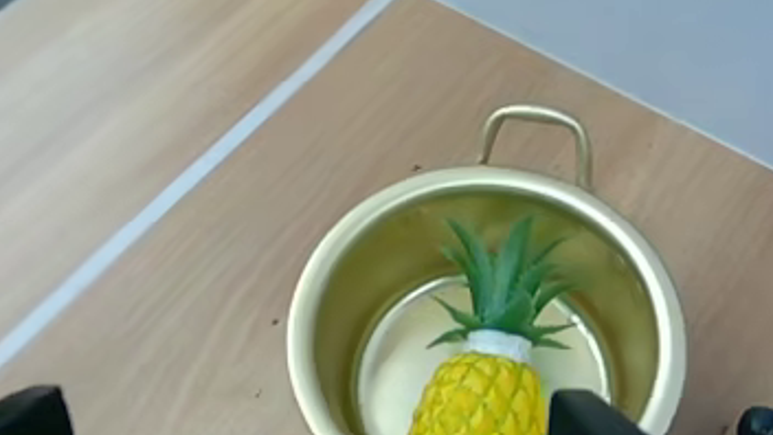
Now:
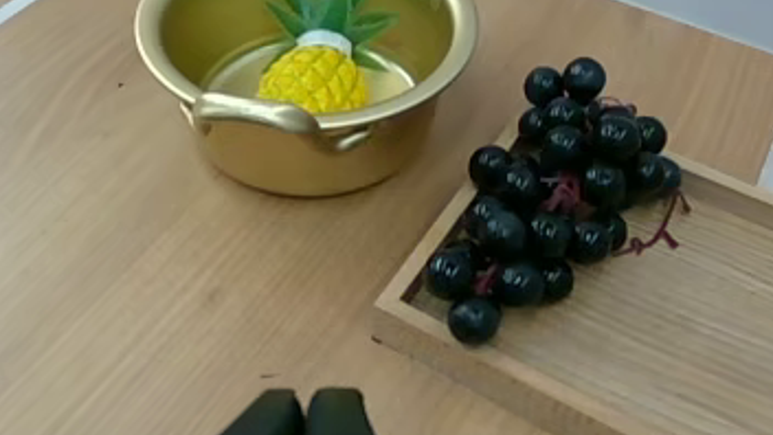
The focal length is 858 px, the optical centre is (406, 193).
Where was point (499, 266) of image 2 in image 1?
out of view
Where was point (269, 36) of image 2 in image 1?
[436, 272]
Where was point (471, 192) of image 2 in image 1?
out of view
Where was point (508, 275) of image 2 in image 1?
out of view
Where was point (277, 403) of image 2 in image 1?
on the gripper
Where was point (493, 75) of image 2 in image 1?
[696, 335]
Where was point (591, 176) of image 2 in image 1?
out of view
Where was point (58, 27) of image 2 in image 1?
[213, 229]
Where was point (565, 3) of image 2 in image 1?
out of view
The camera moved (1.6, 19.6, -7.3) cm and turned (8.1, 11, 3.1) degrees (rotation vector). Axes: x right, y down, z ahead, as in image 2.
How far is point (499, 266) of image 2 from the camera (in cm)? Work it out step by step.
Same point in image 1: out of view, so can't triangulate
Depth by eye ≈ 35.9 cm
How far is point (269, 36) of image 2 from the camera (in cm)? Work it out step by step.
Same point in image 1: (436, 272)
Lens distortion: small
With the camera's turn undone = (436, 272) rotated by (-8.1, -11, -3.1) degrees = (276, 401)
Shift in y = 401 - 36 = 365 px
Pixels from centre = 401 - 193 = 208 px
Depth = (focal length · move down - pixels from centre · move ahead) / shift = (858 · 19.6 - 208 · (-7.3)) / 365 = (16816.8 - (-1518.4)) / 365 = 18335.2 / 365 = 50.2 cm
